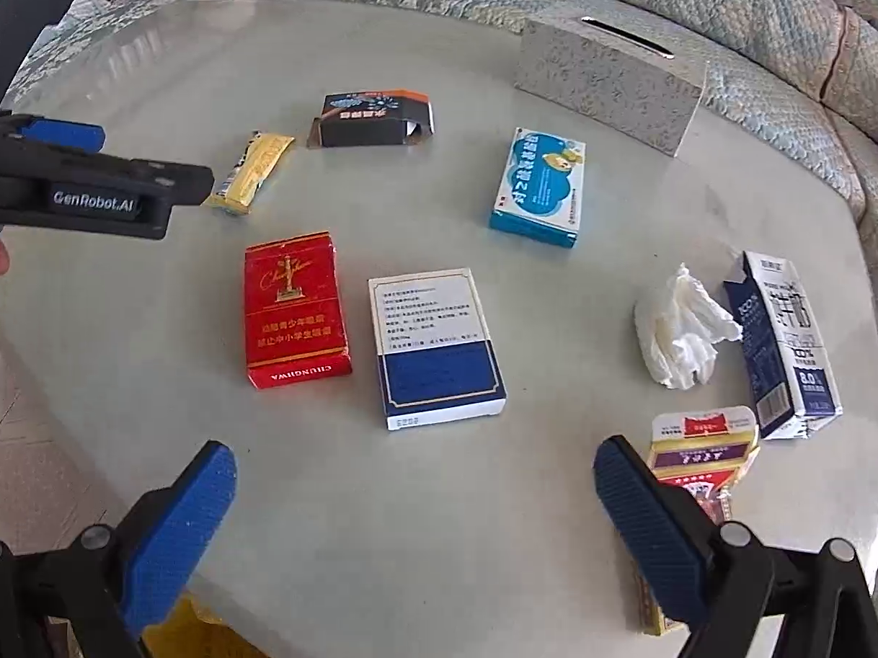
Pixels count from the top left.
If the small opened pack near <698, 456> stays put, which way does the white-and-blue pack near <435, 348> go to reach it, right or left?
right
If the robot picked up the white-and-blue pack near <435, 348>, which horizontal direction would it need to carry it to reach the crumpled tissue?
right
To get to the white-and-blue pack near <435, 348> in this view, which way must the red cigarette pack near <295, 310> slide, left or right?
right
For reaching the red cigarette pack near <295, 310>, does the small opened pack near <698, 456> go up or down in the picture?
up
